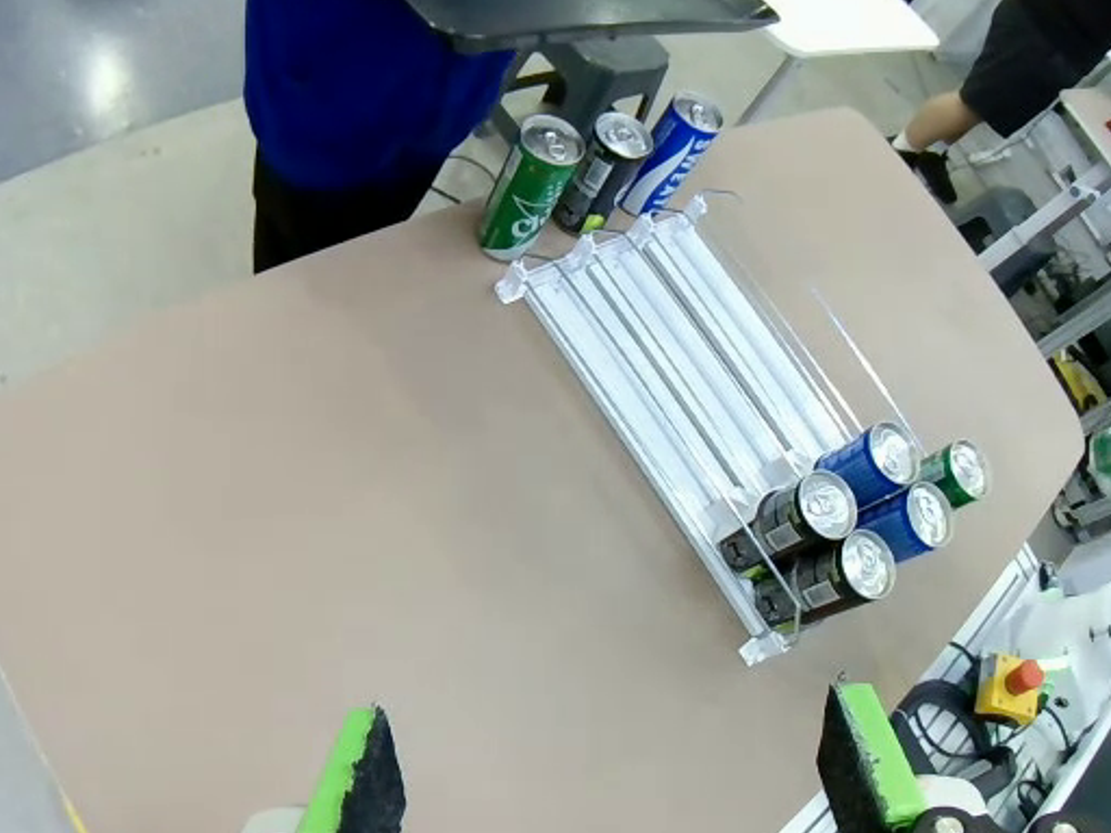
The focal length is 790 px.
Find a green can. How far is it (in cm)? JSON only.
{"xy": [547, 150], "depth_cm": 55.2}
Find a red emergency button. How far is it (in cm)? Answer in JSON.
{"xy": [1025, 680], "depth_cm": 79.4}
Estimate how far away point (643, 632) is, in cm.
59.4
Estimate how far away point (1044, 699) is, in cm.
86.5
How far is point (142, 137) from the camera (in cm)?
155.3
